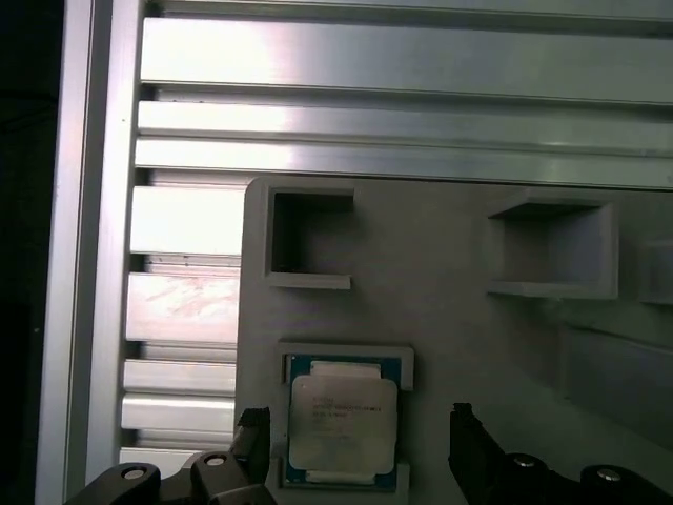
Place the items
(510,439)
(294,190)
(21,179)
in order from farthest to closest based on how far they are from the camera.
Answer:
(21,179), (510,439), (294,190)

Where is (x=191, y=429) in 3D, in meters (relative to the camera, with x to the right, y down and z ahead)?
(-0.065, 0.079, 0.190)

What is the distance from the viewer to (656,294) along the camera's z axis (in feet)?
0.580

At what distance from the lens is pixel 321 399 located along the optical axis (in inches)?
6.61

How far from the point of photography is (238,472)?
10.0 centimetres

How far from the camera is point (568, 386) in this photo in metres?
0.180

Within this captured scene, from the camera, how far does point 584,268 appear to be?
15.8 cm

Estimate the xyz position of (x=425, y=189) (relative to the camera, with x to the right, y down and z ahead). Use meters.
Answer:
(0.041, -0.030, 0.187)

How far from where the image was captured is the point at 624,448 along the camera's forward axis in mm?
182

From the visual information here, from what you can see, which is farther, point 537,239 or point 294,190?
point 537,239

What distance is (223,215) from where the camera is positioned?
0.193 m

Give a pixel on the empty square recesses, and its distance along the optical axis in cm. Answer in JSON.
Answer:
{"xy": [305, 247], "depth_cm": 18.6}

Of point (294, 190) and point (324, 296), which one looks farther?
point (324, 296)

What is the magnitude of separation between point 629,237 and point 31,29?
1332 millimetres

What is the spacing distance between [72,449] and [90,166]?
13.1 cm

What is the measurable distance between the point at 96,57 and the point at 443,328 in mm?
204

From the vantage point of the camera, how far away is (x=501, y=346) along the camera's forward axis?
18.4 centimetres

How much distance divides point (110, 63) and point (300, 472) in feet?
0.665
